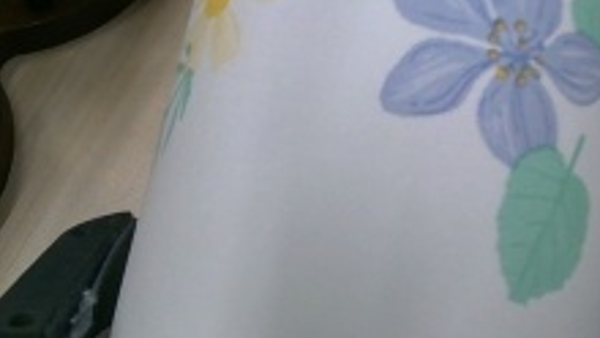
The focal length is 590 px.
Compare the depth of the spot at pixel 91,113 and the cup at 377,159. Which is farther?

The spot at pixel 91,113

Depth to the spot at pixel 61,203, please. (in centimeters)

15.9 cm

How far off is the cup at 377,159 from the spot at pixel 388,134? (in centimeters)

0.2 cm

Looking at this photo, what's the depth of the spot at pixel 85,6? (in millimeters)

185 mm

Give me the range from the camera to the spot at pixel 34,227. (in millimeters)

154 mm

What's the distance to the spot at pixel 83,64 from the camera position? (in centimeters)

18.5 cm

